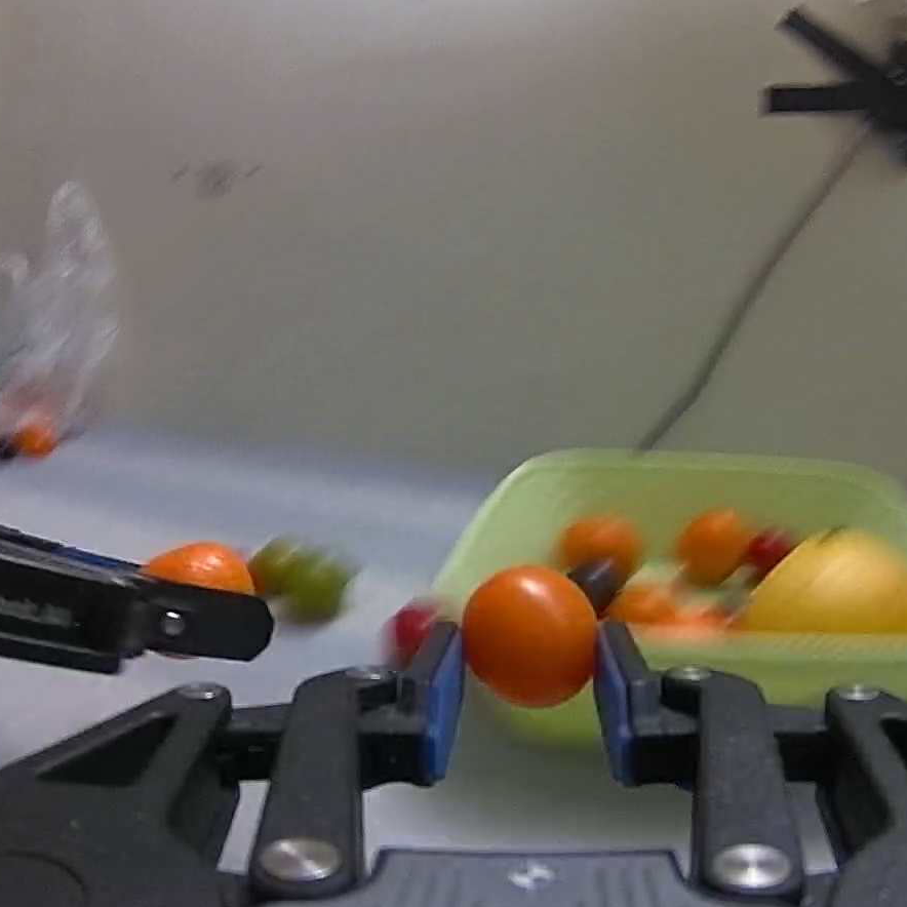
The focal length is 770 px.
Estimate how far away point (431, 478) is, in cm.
52.6
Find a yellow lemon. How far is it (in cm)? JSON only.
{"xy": [842, 581], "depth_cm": 22.3}
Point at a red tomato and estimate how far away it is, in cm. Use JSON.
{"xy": [529, 623], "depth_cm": 13.9}
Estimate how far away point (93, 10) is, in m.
0.541
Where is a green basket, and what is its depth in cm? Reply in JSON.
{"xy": [802, 498], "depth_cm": 35.0}
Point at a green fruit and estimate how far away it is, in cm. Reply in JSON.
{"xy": [278, 558], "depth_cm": 33.3}
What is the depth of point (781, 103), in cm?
42.0
